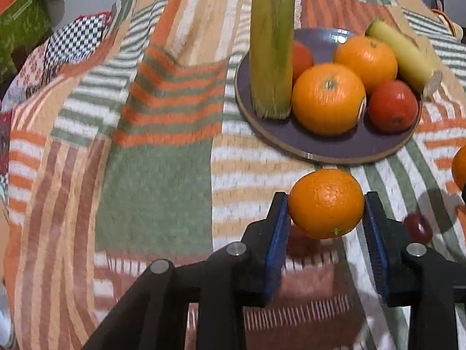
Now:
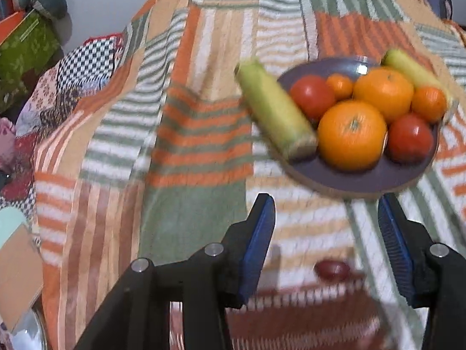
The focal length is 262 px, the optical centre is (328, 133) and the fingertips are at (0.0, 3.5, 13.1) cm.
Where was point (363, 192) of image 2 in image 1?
[337, 158]
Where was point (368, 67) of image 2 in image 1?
[350, 37]
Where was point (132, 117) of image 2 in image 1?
[109, 79]
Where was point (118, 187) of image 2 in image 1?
[86, 146]
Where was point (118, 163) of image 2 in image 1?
[89, 122]
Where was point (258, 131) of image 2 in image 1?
[231, 92]
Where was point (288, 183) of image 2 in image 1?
[257, 144]
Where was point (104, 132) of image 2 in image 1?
[80, 92]
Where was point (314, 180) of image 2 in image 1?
[285, 142]
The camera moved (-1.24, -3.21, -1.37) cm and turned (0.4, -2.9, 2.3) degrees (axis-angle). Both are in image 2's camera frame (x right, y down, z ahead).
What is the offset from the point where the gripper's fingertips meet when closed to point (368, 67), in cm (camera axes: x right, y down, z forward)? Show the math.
In image 1: (350, 37)
Lens distortion: too large to triangulate
Estimated depth ≈ 32.9 cm
Right of the camera ≈ 5.2 cm
Down from the camera ≈ -8.4 cm
From the fingertips = (right, down, depth) - fingertips = (5.2, -8.4, 32.9) - (0.0, 3.5, 13.1) = (5.2, -11.9, 19.8) cm
If I closed now, would that point be between the fingertips? no
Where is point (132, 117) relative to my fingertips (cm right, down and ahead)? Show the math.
In image 1: (109, 79)
Lens distortion: too large to triangulate
Estimated depth ≈ 24.8 cm
Right of the camera ≈ -23.4 cm
Down from the camera ≈ -1.9 cm
From the fingertips = (right, down, depth) - fingertips = (-23.4, -1.9, 24.8) - (0.0, 3.5, 13.1) = (-23.4, -5.4, 11.7) cm
If I closed now, would that point be between the fingertips? no
